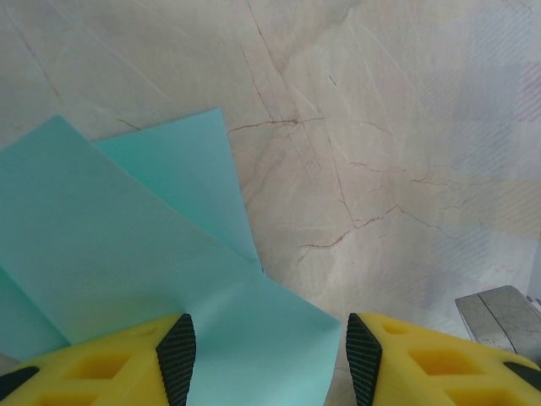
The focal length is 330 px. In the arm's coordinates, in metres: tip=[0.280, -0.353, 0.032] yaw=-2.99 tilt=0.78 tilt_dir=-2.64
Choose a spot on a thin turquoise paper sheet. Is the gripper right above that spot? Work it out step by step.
Thin turquoise paper sheet: at (100, 254)
Going straight down, the gripper lands at: (236, 310)
Offset right in the image ≈ -0.036 m
Offset up in the image ≈ 0.028 m
Image right, in the arm's axes = (cos(yaw), sin(yaw)) = (cos(-2.99), sin(-2.99)) = (-0.989, -0.151)
Image up, in the arm's axes = (-sin(yaw), cos(yaw)) = (0.151, -0.989)
Move = offset right × image right + offset up × image up = -0.036 × (-0.989, -0.151) + 0.028 × (0.151, -0.989) = (0.040, -0.022) m
Target = tip + move = (0.280, -0.353) + (0.040, -0.022) = (0.320, -0.375) m
Distance to move = √(0.040² + (-0.022)²) = 0.046 m
Lined up (within 0.02 m)? 0.046 ≥ 0.02, so no
